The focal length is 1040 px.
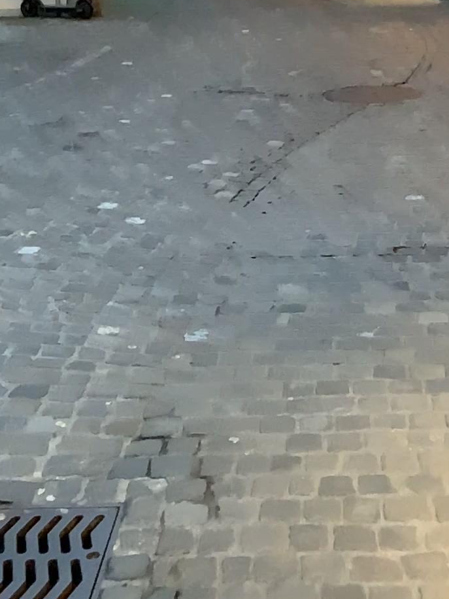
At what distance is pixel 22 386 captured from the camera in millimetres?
2989

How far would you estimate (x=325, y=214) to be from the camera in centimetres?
450

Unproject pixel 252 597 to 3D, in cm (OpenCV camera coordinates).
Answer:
(5, 57, 202)

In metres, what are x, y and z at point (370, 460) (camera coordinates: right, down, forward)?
(0.34, 0.38, 2.49)

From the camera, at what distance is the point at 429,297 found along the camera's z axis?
3446mm

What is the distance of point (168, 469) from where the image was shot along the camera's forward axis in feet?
8.30

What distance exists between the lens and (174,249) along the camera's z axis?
416 cm

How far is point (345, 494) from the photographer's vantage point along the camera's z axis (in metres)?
2.35

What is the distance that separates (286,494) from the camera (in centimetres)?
237

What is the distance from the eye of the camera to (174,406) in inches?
112

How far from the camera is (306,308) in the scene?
3462mm

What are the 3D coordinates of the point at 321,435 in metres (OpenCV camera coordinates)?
(0.24, 0.34, 2.62)
